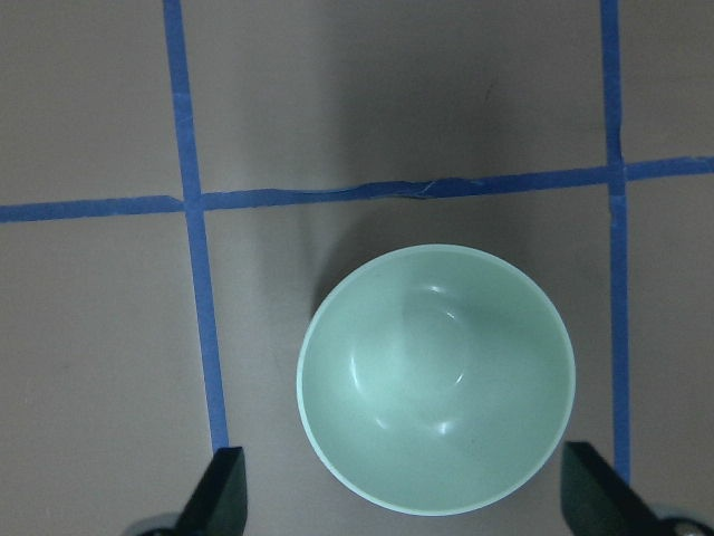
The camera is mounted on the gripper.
From the look of it, the point at 661,132 is 29.1 centimeters from the camera.
From the viewpoint of this photo, the point at 174,440 is 30.7 centimeters away.
From the lens, the point at 662,401 is about 31.1 centimeters away.
The point at 538,501 lies at roughly 31.8 centimeters from the camera.
The estimated depth of the point at 279,61 from the camera is 28.2 centimeters.
In this image, the depth of the point at 134,456 is roughly 30.8 centimeters.
